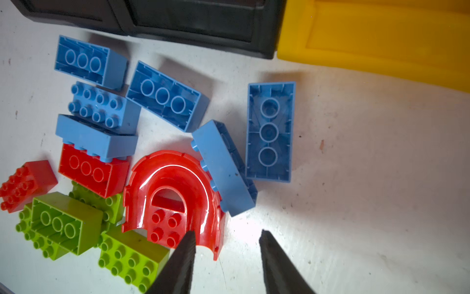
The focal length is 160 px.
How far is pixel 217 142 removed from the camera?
11.5cm

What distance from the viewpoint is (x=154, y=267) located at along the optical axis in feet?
0.495

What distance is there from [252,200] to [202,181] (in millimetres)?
47

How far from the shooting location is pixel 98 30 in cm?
14.3

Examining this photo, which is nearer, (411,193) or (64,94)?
(411,193)

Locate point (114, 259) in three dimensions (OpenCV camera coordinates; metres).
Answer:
(-0.109, 0.104, 0.161)

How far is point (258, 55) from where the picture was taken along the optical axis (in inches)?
4.25

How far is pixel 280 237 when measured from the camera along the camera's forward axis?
0.451 ft

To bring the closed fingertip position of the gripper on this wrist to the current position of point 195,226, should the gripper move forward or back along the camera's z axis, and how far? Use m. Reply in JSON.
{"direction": "forward", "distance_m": 0.048}

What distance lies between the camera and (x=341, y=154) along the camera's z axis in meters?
0.124

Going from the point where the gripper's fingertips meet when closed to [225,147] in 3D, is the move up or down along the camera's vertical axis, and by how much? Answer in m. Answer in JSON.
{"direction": "up", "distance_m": 0.050}

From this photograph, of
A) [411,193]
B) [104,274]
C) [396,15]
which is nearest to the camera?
[396,15]

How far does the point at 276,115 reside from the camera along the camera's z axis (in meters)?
0.113

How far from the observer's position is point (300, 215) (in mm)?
133

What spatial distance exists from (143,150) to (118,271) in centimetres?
11.0

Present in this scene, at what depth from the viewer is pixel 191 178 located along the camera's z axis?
14.2 cm

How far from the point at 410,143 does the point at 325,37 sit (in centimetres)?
9.4

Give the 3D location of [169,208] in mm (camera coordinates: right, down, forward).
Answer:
(-49, 51, 144)

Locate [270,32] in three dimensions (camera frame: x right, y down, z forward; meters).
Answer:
(0.026, -0.061, 0.094)

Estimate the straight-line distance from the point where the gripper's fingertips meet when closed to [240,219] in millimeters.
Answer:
54

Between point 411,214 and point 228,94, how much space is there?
0.157 meters

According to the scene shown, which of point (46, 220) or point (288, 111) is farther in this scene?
point (46, 220)

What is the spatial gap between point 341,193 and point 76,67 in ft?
0.860

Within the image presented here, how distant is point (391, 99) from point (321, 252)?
0.118m

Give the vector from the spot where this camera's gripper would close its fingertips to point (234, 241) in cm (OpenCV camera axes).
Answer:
(0.9, 3.0, 5.4)

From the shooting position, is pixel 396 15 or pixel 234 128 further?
pixel 234 128

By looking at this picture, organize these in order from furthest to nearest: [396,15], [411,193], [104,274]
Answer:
[104,274], [411,193], [396,15]
